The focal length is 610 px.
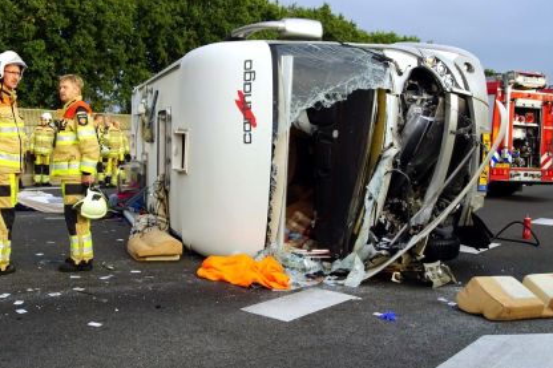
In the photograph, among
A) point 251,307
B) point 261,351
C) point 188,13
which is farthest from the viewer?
point 188,13

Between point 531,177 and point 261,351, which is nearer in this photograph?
point 261,351

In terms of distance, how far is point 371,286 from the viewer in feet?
18.6

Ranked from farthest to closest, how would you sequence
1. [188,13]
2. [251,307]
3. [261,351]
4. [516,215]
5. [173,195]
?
[188,13] → [516,215] → [173,195] → [251,307] → [261,351]

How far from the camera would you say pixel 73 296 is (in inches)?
195

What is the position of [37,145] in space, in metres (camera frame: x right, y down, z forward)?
(-4.87, -0.79, 12.36)

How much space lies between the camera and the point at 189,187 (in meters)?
6.22

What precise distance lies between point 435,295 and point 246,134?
2.21 meters

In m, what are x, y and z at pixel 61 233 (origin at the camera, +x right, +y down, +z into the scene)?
(-2.79, 0.64, 7.94)

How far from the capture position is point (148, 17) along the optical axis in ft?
72.8

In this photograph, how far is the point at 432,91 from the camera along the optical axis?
20.0ft

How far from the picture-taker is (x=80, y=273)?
5.77m

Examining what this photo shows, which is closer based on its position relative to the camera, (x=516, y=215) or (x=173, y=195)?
(x=173, y=195)

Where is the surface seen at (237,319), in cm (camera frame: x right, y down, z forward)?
(-29, 99, 452)

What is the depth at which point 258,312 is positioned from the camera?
15.4ft

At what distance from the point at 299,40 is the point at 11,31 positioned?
13.5 meters

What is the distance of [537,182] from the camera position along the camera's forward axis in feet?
50.1

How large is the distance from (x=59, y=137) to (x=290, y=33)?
9.28 ft

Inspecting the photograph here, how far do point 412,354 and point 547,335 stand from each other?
115 cm

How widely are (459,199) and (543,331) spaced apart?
5.10 ft

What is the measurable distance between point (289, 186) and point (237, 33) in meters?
2.18

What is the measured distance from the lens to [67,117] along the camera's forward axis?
5.72 meters

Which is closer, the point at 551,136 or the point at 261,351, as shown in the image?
the point at 261,351
